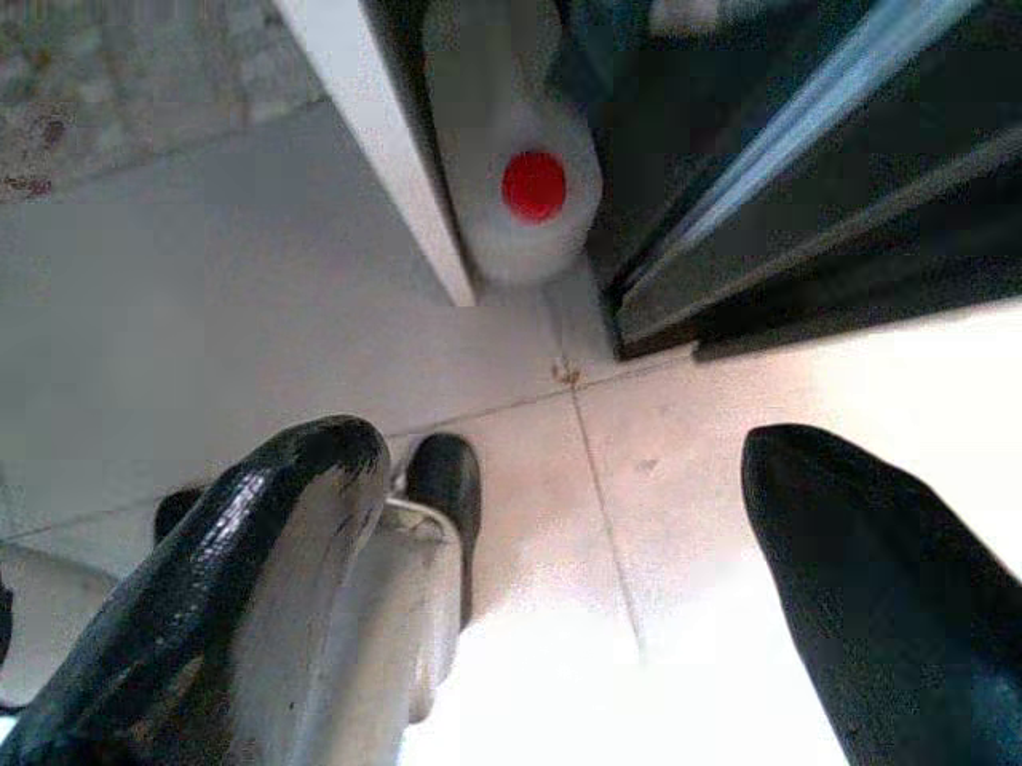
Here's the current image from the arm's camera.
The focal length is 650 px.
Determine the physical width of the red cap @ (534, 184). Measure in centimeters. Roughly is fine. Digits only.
5
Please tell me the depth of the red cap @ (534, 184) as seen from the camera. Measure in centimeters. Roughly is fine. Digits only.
44
